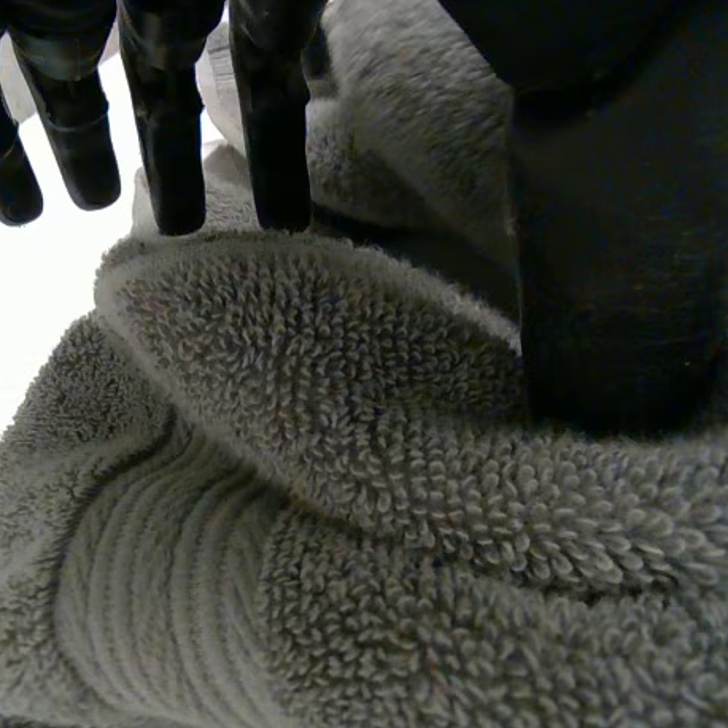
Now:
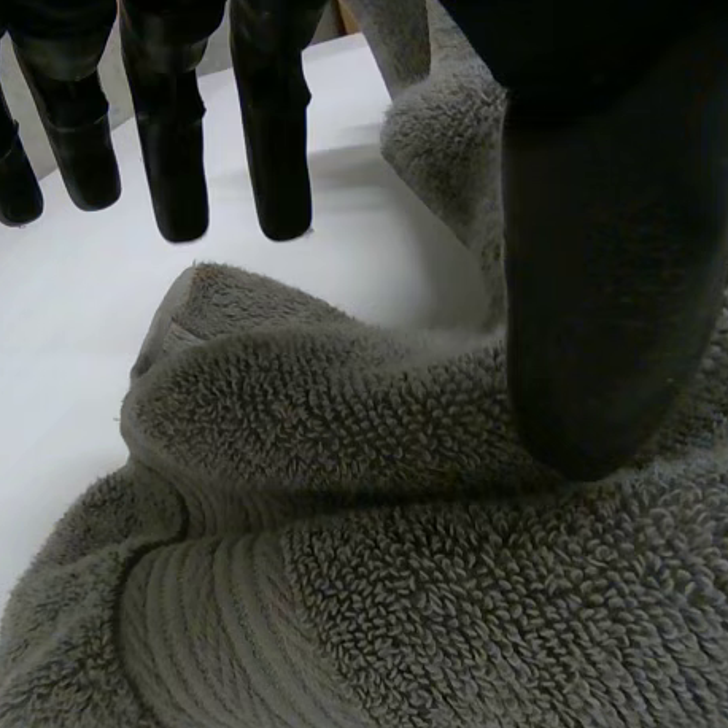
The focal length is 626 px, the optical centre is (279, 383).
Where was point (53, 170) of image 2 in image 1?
out of view
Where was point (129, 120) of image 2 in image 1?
hidden
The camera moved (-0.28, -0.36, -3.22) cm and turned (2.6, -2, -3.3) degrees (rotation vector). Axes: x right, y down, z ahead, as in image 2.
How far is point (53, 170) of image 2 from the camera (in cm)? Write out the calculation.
In image 1: out of view, so can't triangulate
Estimated depth ≈ 79.3 cm
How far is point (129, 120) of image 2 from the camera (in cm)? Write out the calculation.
In image 1: hidden, so can't triangulate
Estimated depth ≈ 88.4 cm
